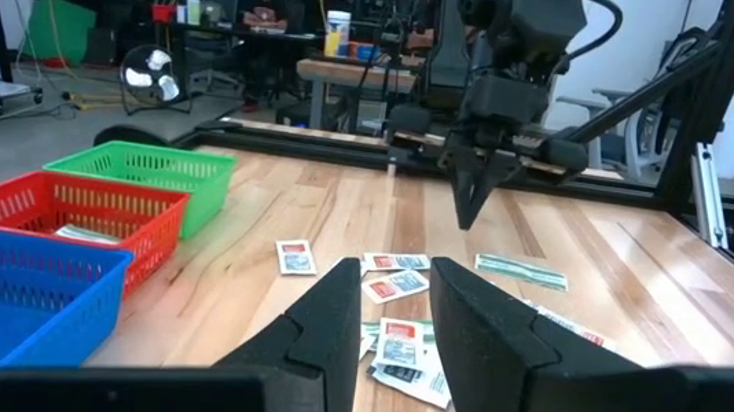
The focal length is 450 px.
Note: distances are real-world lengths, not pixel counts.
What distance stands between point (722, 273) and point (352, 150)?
512 mm

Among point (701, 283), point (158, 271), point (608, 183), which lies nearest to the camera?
point (158, 271)

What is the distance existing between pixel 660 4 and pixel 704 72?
3.68 metres

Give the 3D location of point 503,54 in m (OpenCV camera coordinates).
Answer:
(0.116, -0.130, 0.380)

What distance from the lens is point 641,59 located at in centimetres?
358.1

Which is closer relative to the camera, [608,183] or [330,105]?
[608,183]

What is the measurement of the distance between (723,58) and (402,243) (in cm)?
49.0

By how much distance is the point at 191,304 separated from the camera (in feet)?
1.12

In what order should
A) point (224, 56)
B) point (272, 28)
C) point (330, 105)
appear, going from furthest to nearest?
point (224, 56), point (272, 28), point (330, 105)

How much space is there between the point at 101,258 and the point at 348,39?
1910 mm

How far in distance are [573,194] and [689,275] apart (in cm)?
21.5

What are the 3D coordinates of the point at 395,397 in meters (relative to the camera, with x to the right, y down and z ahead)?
(0.018, 0.121, 0.282)

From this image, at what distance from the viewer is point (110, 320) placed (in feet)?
0.96

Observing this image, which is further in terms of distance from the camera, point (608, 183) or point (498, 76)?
point (608, 183)

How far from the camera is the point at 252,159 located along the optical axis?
67.5 centimetres

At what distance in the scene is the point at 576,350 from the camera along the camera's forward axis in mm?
63

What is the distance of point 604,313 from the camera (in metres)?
0.40

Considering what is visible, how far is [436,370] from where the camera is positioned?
1.005 feet

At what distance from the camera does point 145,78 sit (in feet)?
11.46

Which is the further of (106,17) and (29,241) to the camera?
(106,17)

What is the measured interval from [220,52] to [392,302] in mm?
4055

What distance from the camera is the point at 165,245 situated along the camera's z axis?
378 mm

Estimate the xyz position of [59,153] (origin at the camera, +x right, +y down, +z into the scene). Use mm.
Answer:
(-2043, -352, 2886)
